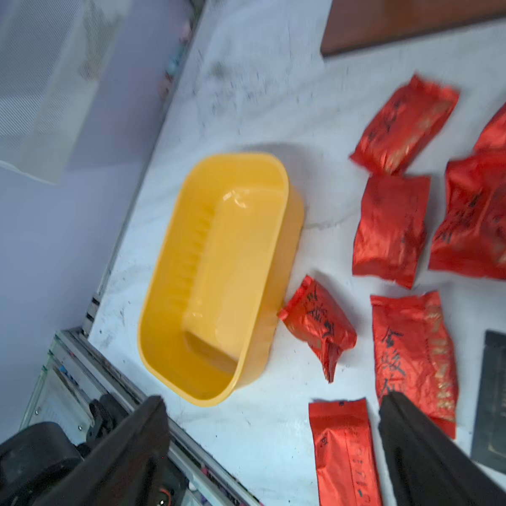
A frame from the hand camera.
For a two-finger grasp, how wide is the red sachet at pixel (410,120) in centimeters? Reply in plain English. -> My estimate is 5.7 centimeters.
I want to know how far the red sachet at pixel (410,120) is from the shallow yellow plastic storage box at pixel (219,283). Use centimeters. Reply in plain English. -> About 27.4 centimeters, straight-line.
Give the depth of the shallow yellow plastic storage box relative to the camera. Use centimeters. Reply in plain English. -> Somewhere near 37.3 centimeters.
